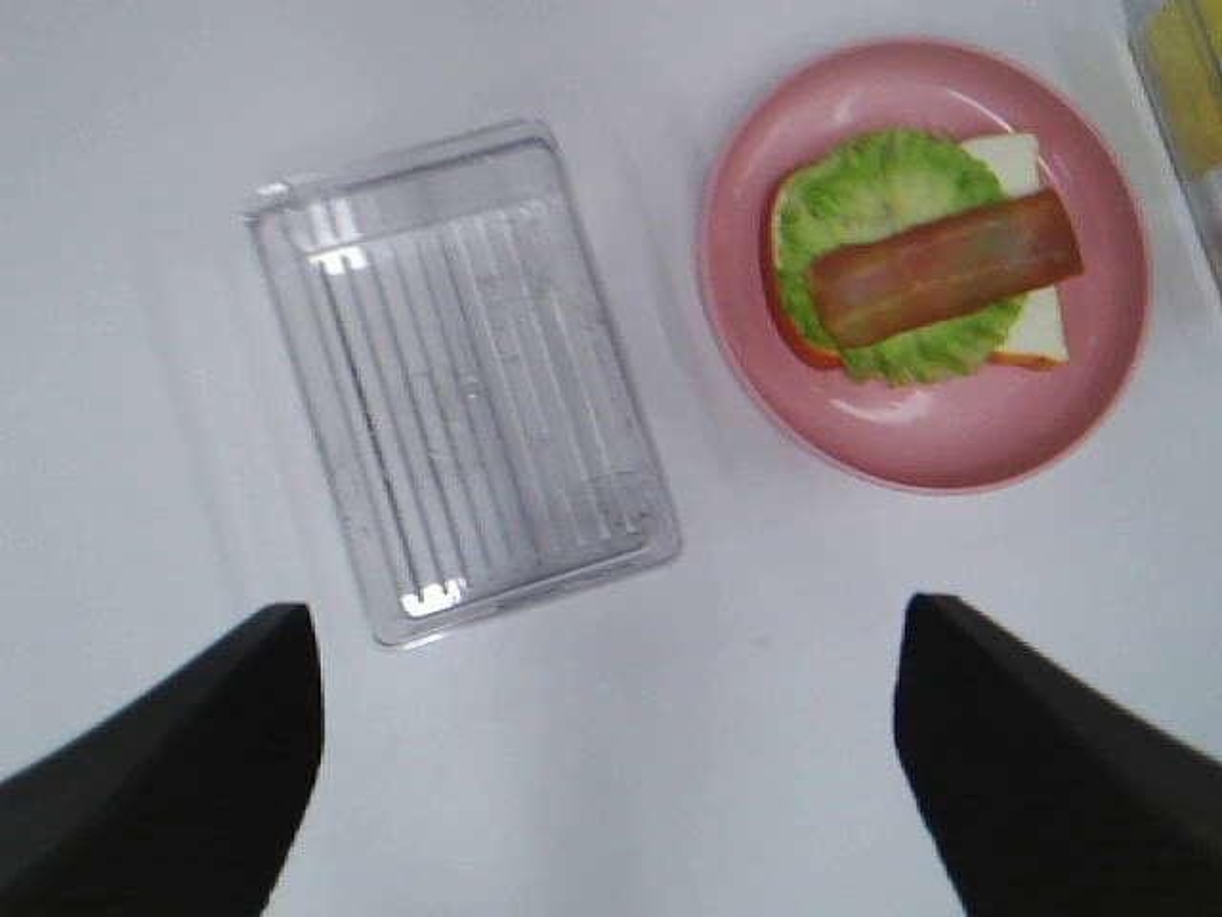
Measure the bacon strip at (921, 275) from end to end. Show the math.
True span: about 12.2 cm
Opposite edges: (820, 307), (1072, 228)
Apparent span = sqrt((1072 - 820)^2 + (307 - 228)^2) = 264 px
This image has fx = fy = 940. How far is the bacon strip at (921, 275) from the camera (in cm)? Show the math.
Depth = focal length * true span / apparent span = 940 * 12.2 / 264 = 43.4 cm
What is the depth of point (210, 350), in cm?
43.0
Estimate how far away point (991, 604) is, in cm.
44.2
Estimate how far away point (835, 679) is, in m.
0.432
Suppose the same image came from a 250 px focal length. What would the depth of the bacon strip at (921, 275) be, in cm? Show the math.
Depth = focal length * true span / apparent span = 250 * 12.2 / 264 = 11.6 cm
